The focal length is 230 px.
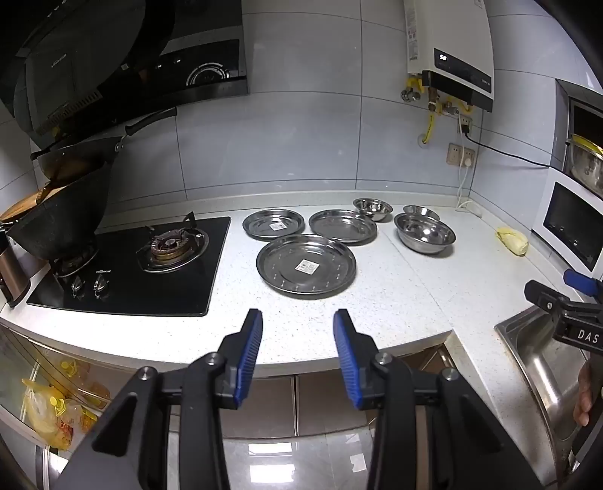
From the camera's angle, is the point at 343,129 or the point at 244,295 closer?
the point at 244,295

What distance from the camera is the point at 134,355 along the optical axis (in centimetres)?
28.9

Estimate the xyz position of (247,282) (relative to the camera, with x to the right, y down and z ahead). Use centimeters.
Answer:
(-10.3, 5.9, 45.5)

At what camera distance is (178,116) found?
55.9cm

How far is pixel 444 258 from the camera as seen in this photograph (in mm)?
522

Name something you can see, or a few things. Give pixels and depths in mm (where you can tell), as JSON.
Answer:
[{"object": "wok", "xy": [74, 157]}, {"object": "large steel plate", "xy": [306, 267], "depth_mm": 498}, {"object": "dark range hood", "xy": [114, 68]}, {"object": "big bowl", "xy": [425, 234], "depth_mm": 590}, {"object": "plain plate", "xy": [343, 226], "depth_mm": 657}, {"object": "black gas hob", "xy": [128, 278], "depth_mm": 443}]

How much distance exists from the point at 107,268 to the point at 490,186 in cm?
138.4

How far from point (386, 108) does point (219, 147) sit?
1.835 ft

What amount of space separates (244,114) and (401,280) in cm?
62.8

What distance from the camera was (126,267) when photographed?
47.8 centimetres

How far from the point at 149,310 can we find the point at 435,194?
1.027 meters

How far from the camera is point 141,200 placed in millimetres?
688

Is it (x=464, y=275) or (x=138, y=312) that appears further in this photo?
(x=464, y=275)

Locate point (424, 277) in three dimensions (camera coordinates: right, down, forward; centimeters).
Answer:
(28.1, 5.4, 46.1)

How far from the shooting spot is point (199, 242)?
1.852 ft

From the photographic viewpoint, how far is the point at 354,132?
26.11 inches

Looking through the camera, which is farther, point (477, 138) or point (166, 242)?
point (477, 138)

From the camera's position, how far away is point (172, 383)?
0.215ft
